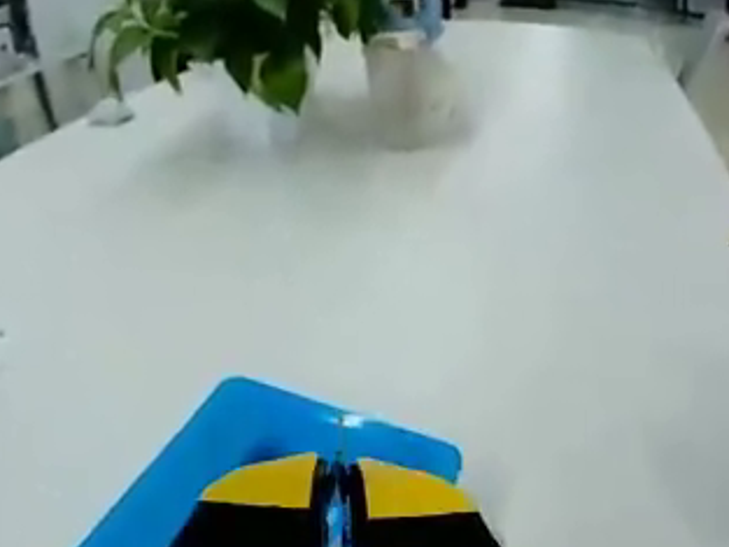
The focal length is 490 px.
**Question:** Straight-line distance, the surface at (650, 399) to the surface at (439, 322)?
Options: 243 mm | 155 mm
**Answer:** 155 mm

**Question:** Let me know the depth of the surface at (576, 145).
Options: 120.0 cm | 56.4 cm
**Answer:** 56.4 cm

